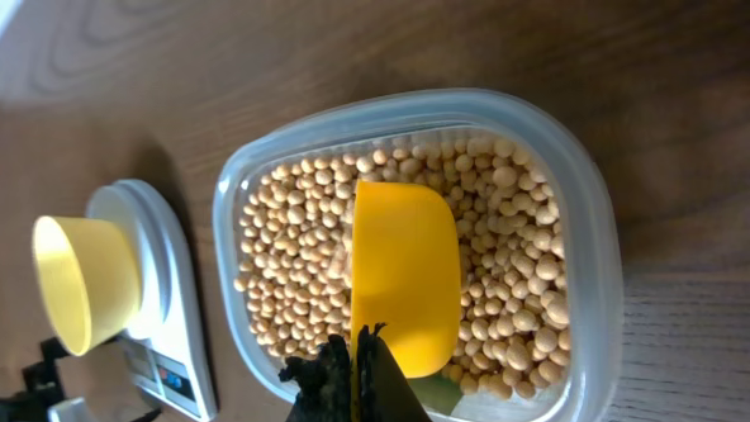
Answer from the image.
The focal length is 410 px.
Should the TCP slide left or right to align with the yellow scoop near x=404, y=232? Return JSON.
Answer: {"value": "right"}
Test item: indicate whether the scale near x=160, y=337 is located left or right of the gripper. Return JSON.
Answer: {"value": "left"}
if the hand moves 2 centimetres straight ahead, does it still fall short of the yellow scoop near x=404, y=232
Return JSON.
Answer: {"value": true}
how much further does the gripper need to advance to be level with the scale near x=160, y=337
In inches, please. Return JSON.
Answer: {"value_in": 8.9}
